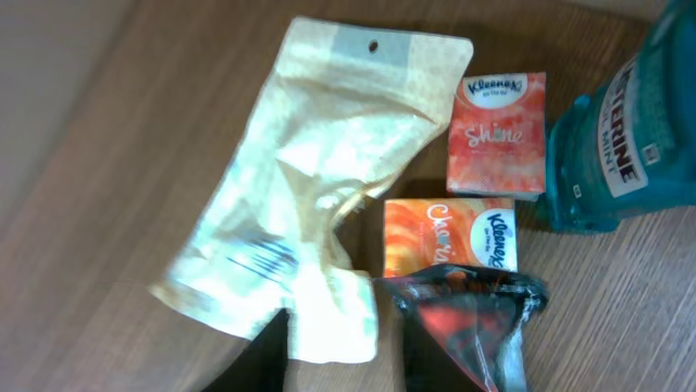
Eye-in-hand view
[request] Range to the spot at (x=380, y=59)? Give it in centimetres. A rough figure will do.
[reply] 25 cm
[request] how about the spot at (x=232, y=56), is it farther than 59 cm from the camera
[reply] Nope
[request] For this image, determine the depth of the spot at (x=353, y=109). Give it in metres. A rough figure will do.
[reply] 0.23 m
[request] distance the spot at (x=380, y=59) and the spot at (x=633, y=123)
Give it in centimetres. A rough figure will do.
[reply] 16 cm
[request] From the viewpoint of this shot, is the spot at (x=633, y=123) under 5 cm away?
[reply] Nope
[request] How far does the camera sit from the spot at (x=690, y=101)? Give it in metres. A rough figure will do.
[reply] 0.10 m
